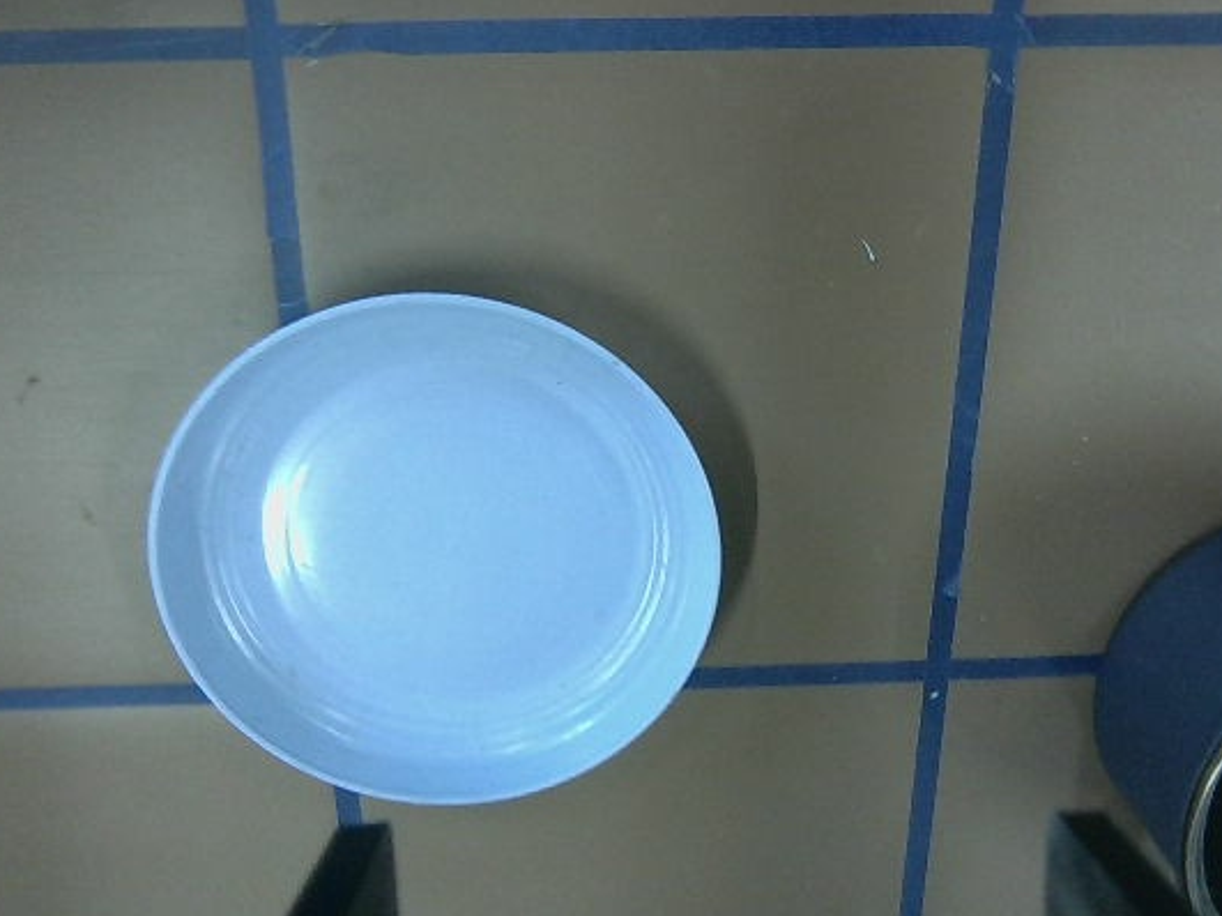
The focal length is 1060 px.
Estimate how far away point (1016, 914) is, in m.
0.48
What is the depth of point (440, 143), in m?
0.35
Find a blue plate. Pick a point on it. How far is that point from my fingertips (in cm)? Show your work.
Where the fingertips would meet: at (716, 848), depth ≈ 16.0 cm
Blue plate: at (433, 523), depth ≈ 39.7 cm
Forward = object depth - fingertip depth = 39.7 - 16.0 = 23.7 cm
Right of the fingertips ≈ -8.9 cm
Down from the fingertips ≈ -3.2 cm
Total distance = sqrt(forward^2 + right^2 + down^2) = sqrt(23.7^2 + (-8.9)^2 + (-3.2)^2) = 25.5 cm
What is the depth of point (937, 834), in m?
0.46
